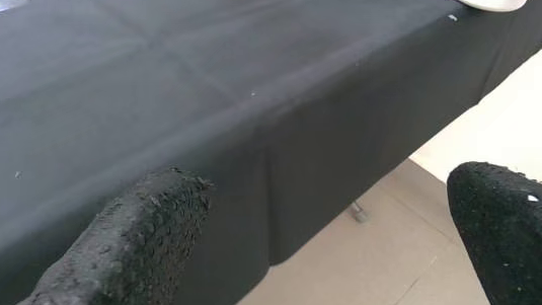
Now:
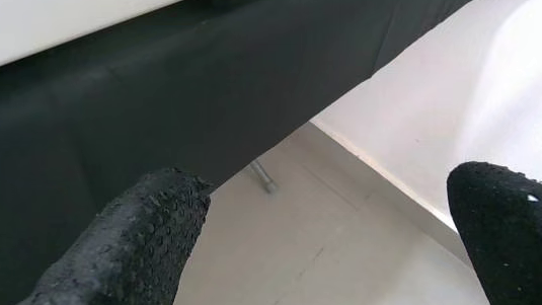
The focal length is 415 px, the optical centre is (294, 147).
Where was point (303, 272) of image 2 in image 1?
[397, 302]
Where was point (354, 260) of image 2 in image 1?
[450, 293]
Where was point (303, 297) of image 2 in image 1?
out of view
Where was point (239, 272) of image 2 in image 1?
[333, 299]
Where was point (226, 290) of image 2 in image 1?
out of view
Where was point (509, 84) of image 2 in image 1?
out of view
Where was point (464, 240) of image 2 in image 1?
on the gripper
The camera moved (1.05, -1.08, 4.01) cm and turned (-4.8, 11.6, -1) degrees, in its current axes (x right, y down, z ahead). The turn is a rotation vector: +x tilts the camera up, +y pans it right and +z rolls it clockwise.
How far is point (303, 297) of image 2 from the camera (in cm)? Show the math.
In image 1: out of view, so can't triangulate
Depth by eye ≈ 87.8 cm
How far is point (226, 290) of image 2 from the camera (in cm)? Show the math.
In image 1: out of view, so can't triangulate
Depth by eye ≈ 85.1 cm
